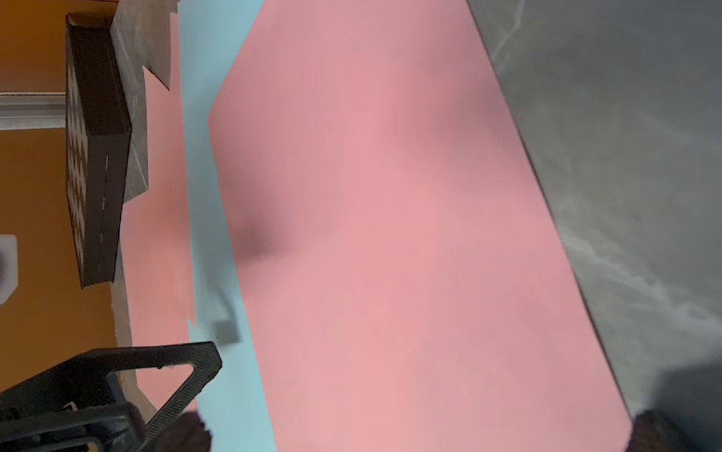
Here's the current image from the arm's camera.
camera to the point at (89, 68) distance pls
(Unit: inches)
21.0 in
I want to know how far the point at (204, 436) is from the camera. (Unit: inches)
4.2 in
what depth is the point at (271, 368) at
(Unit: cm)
27.1 cm
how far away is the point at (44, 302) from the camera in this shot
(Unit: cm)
79.1 cm
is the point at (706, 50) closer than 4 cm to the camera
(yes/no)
No
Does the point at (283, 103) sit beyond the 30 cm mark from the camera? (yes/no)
No
